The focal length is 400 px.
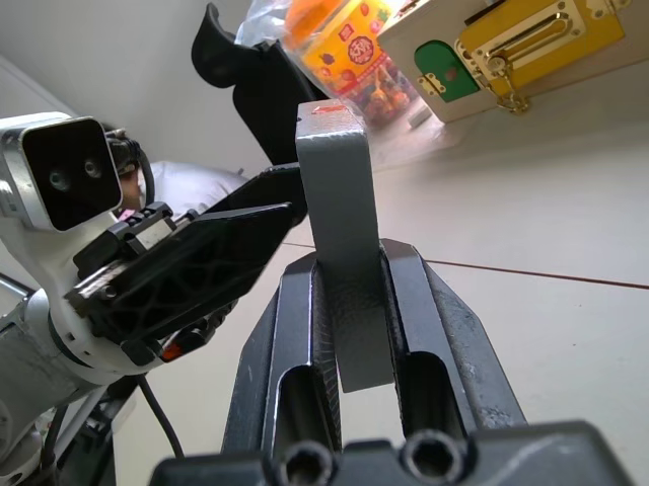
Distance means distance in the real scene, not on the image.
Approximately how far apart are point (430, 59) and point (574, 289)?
269 mm

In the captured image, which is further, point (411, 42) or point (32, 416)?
point (411, 42)

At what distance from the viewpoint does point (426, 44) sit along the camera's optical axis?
1.237 feet

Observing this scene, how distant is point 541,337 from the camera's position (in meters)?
0.22

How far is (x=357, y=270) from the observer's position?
9.3 centimetres

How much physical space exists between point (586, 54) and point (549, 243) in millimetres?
163

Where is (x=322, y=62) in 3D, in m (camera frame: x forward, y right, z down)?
(0.560, -0.001, -0.255)

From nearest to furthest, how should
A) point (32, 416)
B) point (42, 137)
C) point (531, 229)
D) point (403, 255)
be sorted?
point (403, 255), point (42, 137), point (32, 416), point (531, 229)

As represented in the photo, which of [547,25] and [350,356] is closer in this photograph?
[350,356]

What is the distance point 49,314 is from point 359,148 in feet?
0.56

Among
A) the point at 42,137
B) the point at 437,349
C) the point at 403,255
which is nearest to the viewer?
the point at 437,349

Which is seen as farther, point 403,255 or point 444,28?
point 444,28

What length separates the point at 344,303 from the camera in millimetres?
96

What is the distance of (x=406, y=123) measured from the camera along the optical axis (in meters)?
0.55

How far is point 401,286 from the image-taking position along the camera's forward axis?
76 millimetres

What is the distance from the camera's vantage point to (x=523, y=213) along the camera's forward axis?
0.935ft

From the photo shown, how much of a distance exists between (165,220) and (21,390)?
0.397 ft

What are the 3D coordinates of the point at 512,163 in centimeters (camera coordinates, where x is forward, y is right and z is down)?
(32.8, 15.6, -6.6)

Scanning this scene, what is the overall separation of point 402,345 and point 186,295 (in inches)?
3.96

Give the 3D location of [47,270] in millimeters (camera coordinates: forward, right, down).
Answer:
(160, -112, 11)

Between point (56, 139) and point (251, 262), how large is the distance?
3.59 inches

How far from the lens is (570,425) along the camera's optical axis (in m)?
0.05

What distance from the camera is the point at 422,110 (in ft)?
1.67
